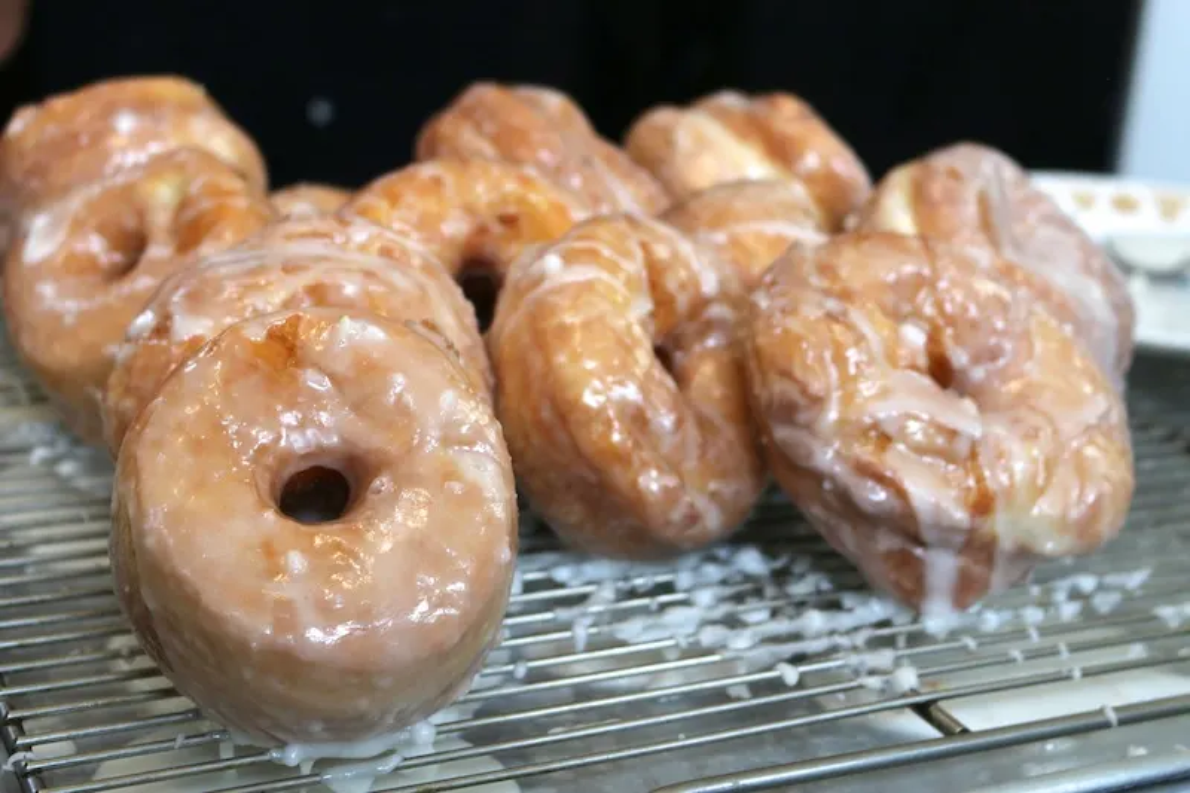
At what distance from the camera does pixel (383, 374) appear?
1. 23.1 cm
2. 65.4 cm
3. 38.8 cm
3
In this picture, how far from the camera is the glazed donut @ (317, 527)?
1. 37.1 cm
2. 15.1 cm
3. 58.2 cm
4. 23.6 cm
1
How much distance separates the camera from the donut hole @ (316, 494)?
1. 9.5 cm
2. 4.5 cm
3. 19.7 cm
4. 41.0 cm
4
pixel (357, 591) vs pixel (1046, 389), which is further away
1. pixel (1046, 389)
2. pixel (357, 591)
1
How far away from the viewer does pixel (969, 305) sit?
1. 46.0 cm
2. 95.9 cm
1
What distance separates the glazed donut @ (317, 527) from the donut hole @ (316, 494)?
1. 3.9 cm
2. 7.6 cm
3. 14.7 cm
1
